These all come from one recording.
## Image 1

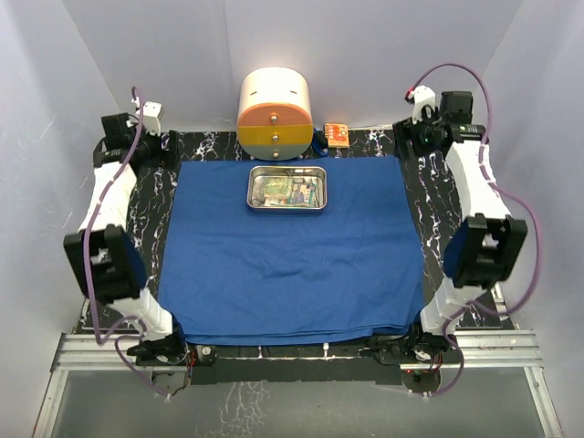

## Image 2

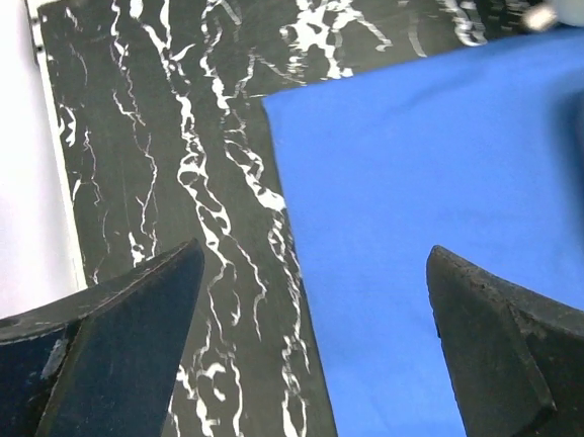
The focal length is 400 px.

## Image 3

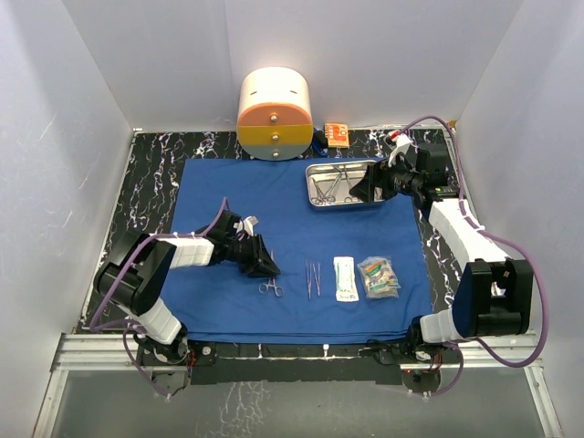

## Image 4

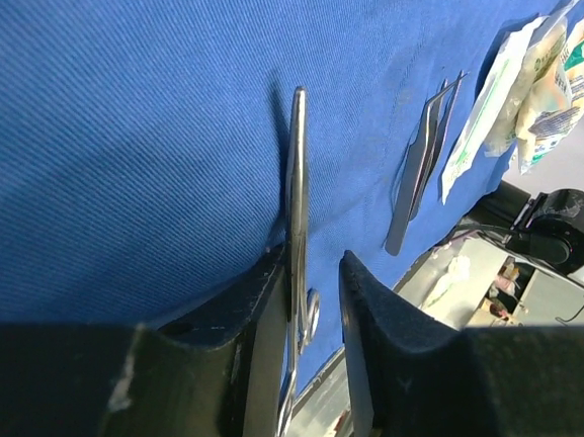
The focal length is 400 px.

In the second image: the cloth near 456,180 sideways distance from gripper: 0.117 m to the right
